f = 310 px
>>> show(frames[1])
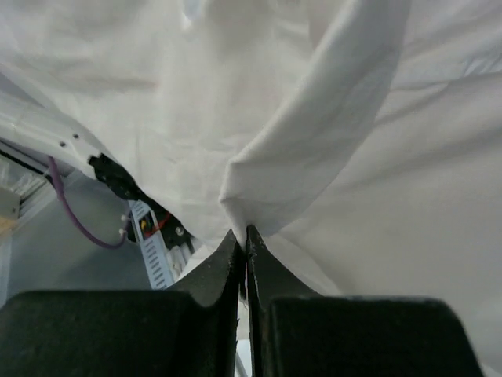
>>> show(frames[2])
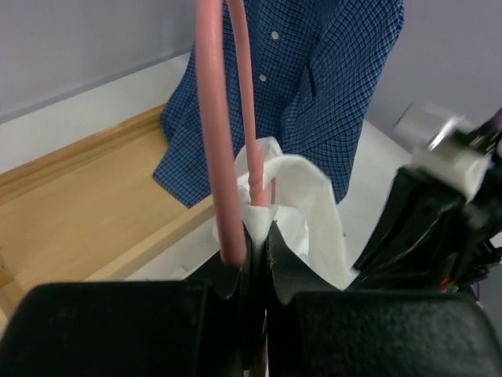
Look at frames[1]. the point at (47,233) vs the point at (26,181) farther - The point at (26,181)
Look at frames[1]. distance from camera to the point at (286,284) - 82 millimeters
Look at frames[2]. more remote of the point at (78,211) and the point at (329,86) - The point at (78,211)
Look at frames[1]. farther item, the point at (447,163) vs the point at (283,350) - The point at (447,163)
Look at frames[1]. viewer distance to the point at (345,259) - 335 millimeters
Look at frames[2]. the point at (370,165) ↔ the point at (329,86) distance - 355 millimeters
